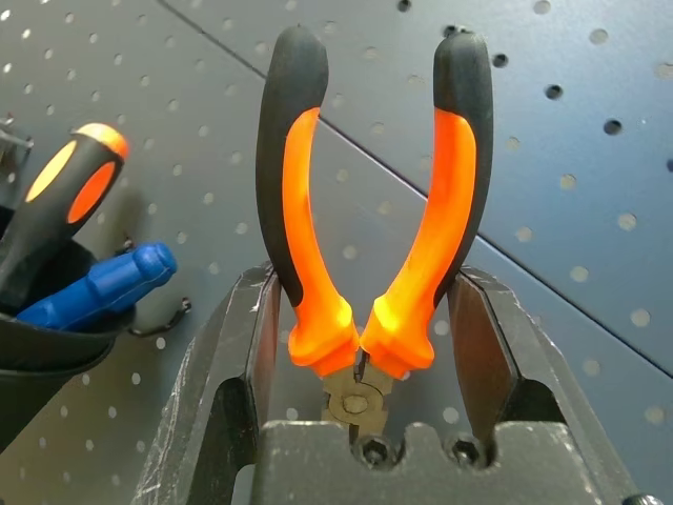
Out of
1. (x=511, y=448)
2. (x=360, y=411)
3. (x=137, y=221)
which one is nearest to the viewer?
(x=511, y=448)

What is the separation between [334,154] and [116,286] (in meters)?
0.107

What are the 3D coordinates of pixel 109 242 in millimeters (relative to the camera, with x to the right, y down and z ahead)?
(-120, -5, 225)

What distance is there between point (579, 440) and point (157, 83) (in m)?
0.240

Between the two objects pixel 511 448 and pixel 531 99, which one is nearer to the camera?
pixel 511 448

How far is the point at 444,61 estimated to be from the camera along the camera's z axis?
0.325 ft

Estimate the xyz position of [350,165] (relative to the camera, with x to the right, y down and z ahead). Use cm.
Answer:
(0.9, -3.8, 18.6)

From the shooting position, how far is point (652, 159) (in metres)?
0.151

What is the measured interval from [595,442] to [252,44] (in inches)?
8.23

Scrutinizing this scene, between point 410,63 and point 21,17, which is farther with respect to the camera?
point 21,17

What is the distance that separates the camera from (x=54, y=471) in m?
0.235

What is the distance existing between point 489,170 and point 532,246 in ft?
0.207

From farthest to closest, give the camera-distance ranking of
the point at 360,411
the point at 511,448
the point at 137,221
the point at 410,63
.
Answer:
1. the point at 137,221
2. the point at 410,63
3. the point at 360,411
4. the point at 511,448

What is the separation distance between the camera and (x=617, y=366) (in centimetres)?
14.8

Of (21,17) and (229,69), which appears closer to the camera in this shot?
(229,69)

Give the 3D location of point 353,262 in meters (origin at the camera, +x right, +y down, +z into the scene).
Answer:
(0.010, 0.005, 0.182)

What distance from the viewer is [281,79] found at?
10.0 centimetres

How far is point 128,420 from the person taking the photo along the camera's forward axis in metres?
0.219

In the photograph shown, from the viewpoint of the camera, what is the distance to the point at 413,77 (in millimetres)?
179

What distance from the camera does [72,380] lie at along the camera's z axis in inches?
9.19

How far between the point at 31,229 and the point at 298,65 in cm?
13.3

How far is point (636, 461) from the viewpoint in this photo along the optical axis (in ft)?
0.472

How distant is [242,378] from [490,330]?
0.193 feet
